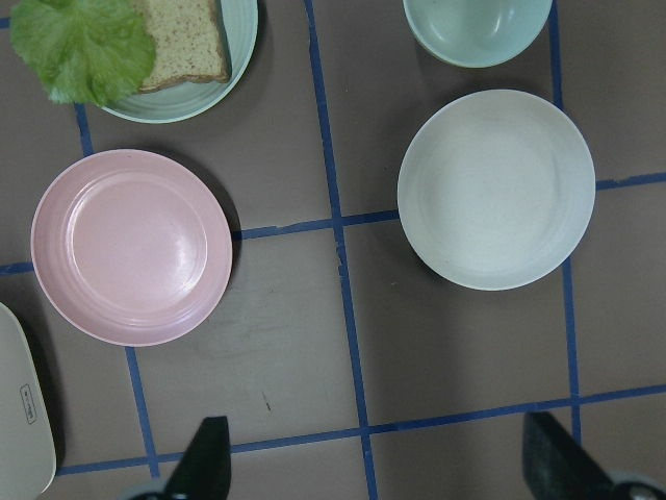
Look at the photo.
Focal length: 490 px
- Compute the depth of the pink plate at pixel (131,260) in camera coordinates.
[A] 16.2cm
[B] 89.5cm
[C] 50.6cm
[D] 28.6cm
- C
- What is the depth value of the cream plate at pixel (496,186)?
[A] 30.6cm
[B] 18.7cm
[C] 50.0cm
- C
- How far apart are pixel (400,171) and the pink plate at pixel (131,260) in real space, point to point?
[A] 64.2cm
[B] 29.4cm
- B
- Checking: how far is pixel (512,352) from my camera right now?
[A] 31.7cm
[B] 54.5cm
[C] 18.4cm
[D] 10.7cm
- B
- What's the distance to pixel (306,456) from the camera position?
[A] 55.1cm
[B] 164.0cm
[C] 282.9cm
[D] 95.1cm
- A
